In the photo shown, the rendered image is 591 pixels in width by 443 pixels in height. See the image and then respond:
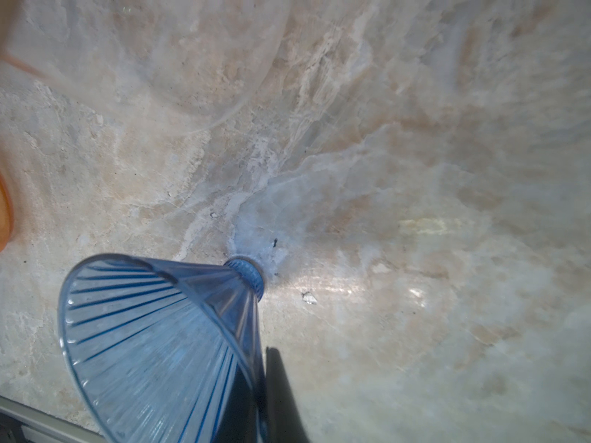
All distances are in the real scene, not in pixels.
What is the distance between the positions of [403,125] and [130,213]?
172 millimetres

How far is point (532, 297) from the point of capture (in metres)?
0.129

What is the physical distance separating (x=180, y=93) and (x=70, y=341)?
0.420 feet

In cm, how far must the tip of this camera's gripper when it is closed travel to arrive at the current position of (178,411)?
5.5

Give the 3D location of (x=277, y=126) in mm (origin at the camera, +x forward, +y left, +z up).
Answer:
(129, 11, 46)

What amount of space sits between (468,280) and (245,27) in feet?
0.517

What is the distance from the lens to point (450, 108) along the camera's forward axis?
0.378 ft

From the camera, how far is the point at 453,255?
13.0 cm

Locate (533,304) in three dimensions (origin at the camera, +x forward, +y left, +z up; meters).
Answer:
(0.130, -0.106, -0.035)

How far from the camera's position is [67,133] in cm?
15.4

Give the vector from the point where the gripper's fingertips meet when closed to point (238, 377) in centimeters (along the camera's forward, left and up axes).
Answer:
(-1.9, 0.2, 0.6)

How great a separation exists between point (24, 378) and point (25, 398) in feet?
0.123

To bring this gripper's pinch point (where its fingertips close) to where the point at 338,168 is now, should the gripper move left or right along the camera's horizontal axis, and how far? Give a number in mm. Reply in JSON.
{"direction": "right", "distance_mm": 35}

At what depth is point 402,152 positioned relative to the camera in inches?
4.83

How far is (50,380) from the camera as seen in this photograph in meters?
0.239

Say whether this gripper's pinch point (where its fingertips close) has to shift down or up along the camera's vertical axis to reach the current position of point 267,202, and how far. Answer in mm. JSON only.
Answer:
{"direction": "up", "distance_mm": 60}

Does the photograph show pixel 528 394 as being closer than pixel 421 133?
No

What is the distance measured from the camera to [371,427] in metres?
0.167

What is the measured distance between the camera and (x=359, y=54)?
11.5 centimetres

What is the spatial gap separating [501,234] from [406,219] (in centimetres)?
3.8

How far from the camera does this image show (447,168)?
12.1 centimetres

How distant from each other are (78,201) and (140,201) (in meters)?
0.060

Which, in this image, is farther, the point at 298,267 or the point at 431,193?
the point at 298,267

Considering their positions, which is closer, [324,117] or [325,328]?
[324,117]

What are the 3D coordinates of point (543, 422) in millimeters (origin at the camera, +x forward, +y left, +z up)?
(144, -121, -94)
